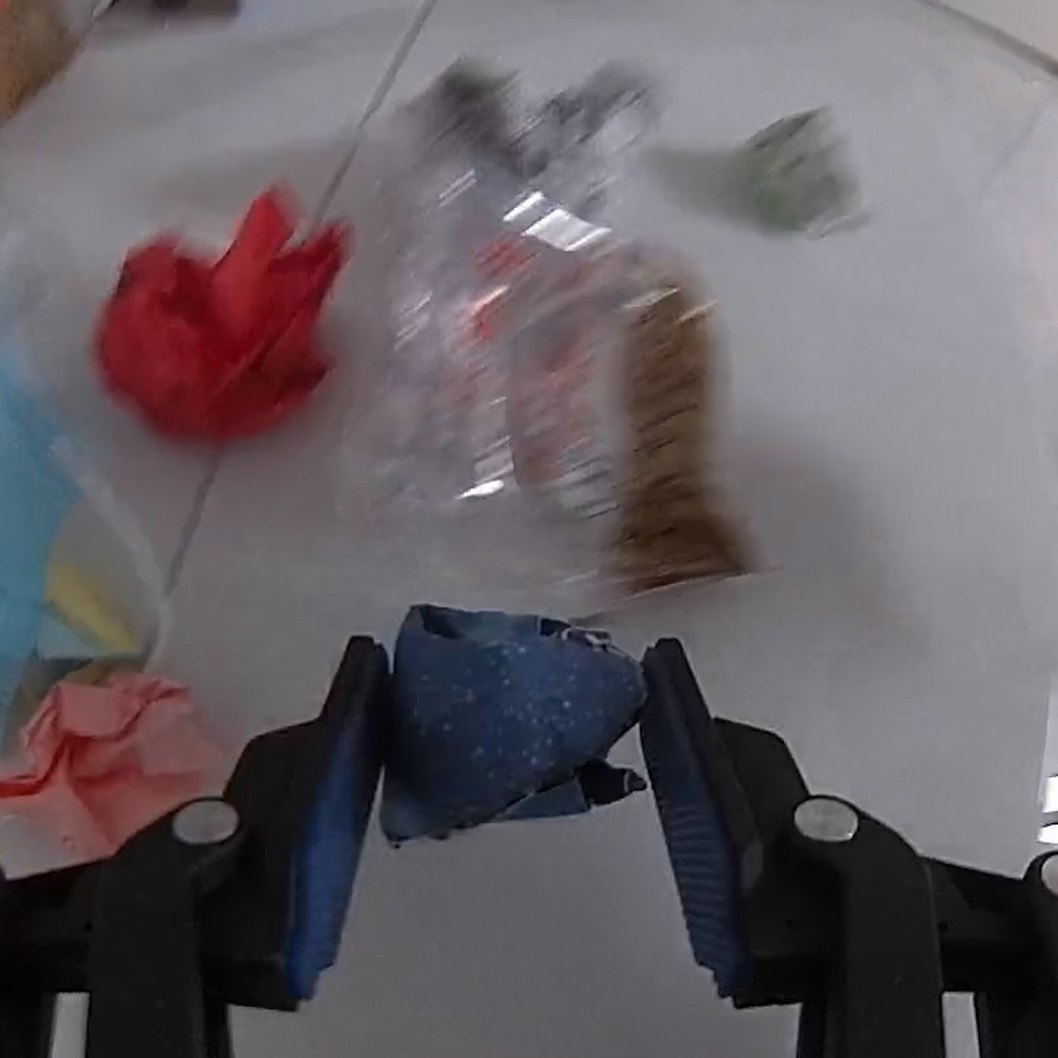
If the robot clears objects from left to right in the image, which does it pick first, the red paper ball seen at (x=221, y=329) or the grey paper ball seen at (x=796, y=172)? the red paper ball
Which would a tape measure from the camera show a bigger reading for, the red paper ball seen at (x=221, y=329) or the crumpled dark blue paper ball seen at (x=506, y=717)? the red paper ball
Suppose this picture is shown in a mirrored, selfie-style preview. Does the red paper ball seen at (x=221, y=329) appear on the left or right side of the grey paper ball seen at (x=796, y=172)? right
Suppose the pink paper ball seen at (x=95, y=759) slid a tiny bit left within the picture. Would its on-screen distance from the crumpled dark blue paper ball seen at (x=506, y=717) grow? yes
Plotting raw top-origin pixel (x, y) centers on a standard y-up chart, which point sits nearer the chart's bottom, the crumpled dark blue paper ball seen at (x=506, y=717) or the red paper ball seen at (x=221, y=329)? the red paper ball
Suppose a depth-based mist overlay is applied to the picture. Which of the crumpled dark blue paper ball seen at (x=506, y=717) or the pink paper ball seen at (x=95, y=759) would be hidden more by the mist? the pink paper ball
